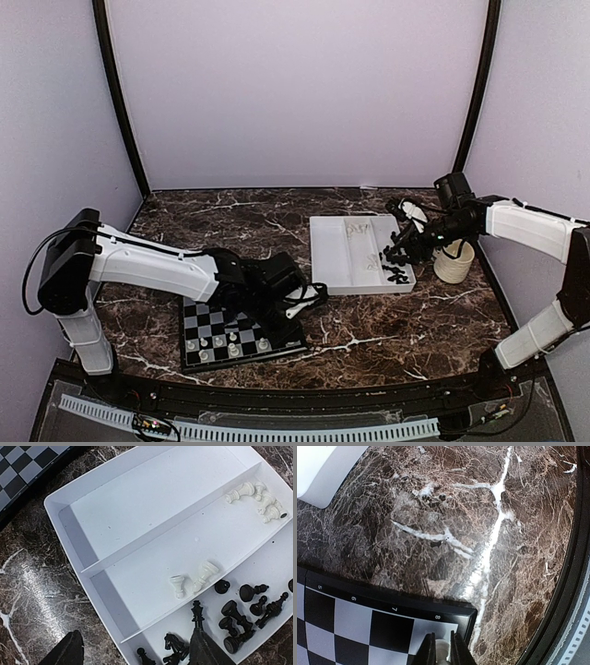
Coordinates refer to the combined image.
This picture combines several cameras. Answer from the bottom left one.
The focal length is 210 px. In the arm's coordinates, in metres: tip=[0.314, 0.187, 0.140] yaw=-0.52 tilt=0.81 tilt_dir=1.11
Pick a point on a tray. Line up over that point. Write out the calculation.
Tray: at (129, 497)
Where the gripper would land: (144, 627)
Error right in the image ≈ -0.018 m
Error up in the image ≈ 0.154 m
Image right, in the arm's axes = (cos(yaw), sin(yaw)) = (cos(-0.52), sin(-0.52)) = (0.868, -0.497)
Image up, in the arm's axes = (-sin(yaw), cos(yaw)) = (0.497, 0.868)
Move = error right × image right + error up × image up = -0.018 × (0.868, -0.497) + 0.154 × (0.497, 0.868) = (0.061, 0.143) m
Target = tip + move = (0.314, 0.187) + (0.061, 0.143) = (0.375, 0.330) m
Distance to move = √(0.061² + 0.143²) = 0.155 m
Lined up before moving (within 0.02 m)? 0.155 ≥ 0.02, so no
